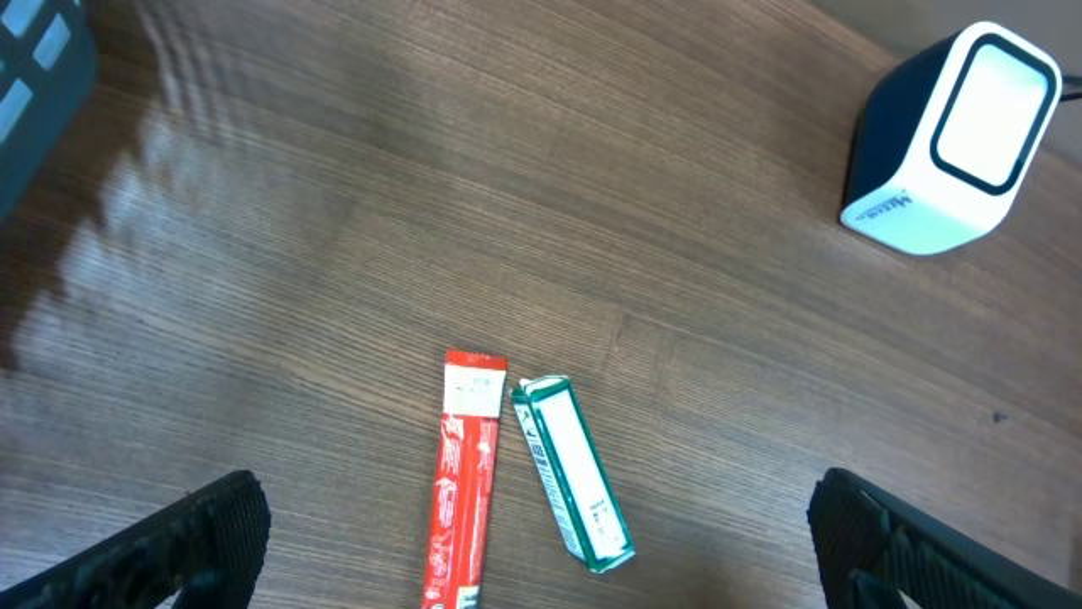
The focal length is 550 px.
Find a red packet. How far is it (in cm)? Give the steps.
Pixel: (475, 371)
Opposite edges: (435, 479), (491, 484)
Apparent span = √((491 − 435)² + (484 − 479)²) = 56 px
Actual span ≈ 2.8 cm
Depth = focal length × actual span ÷ apparent span = 550 × 2.8 ÷ 56 = 27.5 cm
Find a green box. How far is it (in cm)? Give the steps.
Pixel: (587, 513)
Opposite edges: (535, 380), (609, 569)
Apparent span = √((609 − 535)² + (569 − 380)²) = 203 px
Actual span ≈ 9.9 cm
Depth = focal length × actual span ÷ apparent span = 550 × 9.9 ÷ 203 = 26.8 cm
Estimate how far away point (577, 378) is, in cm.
31.3
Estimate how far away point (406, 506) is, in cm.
27.7
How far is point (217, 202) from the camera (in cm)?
27.3
